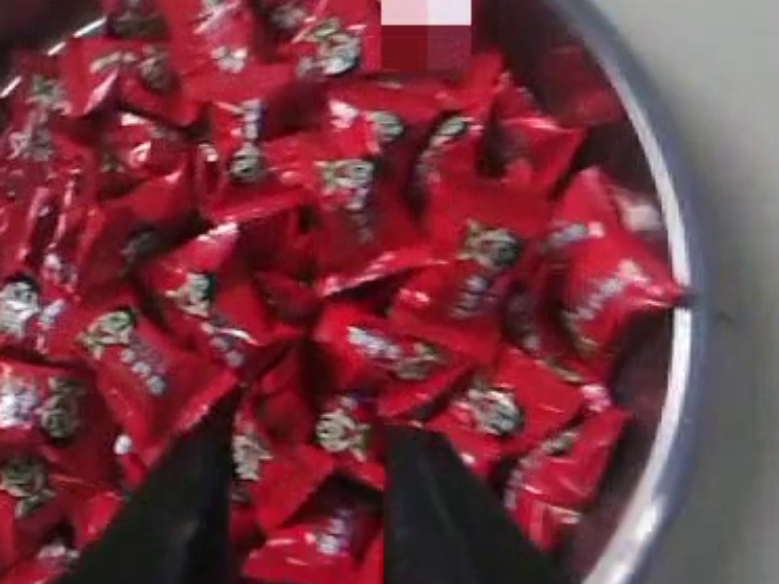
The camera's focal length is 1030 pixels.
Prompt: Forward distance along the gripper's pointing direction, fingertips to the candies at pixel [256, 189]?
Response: 0.155 m

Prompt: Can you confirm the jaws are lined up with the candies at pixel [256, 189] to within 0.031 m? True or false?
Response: true

